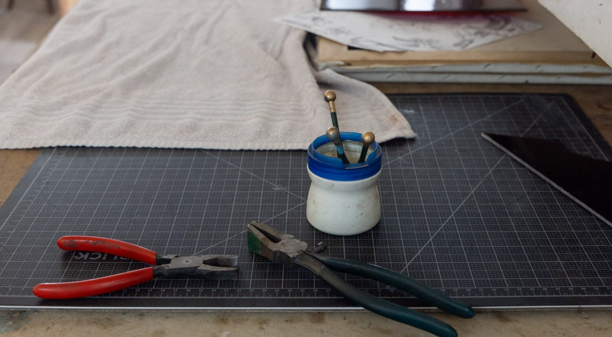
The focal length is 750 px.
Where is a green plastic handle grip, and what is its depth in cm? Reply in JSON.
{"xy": [399, 284], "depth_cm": 68.3}
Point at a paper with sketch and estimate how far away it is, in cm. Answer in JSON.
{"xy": [409, 30], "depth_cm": 117.8}
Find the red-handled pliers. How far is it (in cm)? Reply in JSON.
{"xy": [135, 276], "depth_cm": 70.3}
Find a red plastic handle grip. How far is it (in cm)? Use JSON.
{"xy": [94, 285], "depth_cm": 69.5}
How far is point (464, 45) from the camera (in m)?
1.122
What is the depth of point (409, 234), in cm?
79.1
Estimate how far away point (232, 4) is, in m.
1.378
